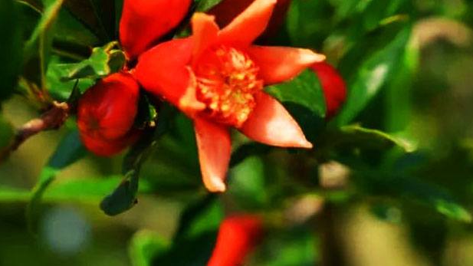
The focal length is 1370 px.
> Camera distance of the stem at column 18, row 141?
260mm
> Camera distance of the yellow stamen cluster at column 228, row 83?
258mm
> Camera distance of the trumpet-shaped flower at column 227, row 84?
258mm
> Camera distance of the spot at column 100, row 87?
258mm
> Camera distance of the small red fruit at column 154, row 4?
259mm
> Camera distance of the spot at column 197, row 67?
260mm
